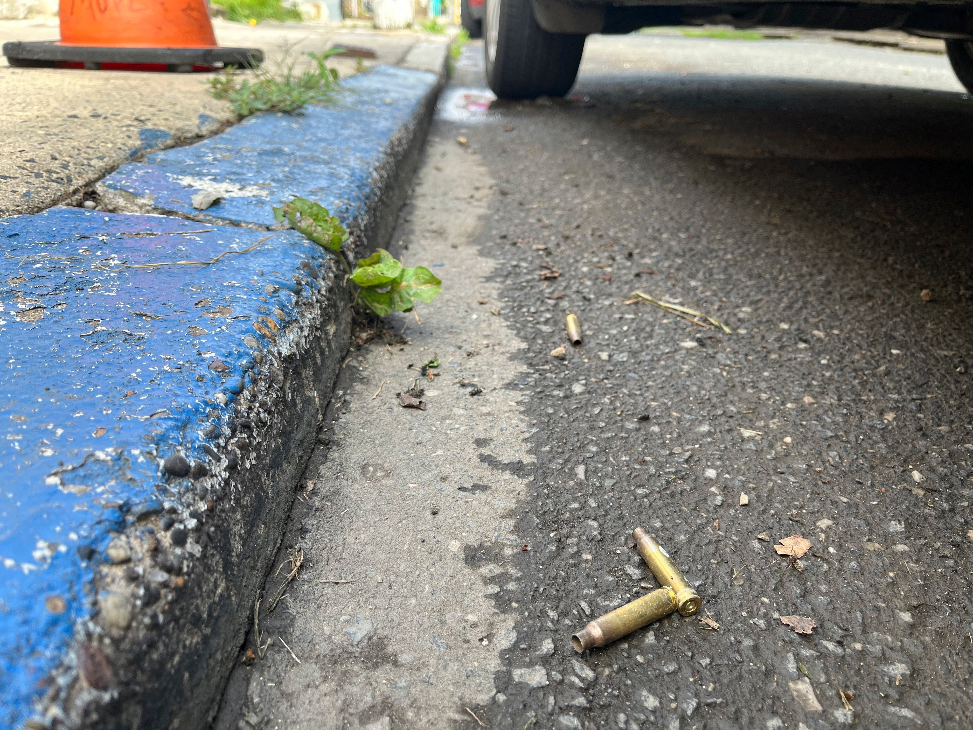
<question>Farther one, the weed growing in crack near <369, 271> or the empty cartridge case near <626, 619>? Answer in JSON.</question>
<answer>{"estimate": "weed growing in crack"}</answer>
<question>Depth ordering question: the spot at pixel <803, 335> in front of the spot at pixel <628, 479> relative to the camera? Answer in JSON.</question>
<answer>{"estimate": false}</answer>
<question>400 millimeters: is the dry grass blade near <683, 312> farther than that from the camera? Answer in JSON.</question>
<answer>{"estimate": true}</answer>
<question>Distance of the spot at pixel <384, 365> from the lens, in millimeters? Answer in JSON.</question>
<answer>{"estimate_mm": 494}</answer>
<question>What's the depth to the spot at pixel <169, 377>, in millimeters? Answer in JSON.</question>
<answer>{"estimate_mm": 349}</answer>
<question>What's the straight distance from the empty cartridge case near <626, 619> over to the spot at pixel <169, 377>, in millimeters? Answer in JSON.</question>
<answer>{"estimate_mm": 209}</answer>
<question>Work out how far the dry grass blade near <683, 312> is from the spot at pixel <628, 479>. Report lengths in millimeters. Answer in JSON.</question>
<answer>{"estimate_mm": 173}</answer>
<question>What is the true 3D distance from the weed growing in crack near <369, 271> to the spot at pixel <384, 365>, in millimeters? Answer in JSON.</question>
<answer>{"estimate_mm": 54}</answer>
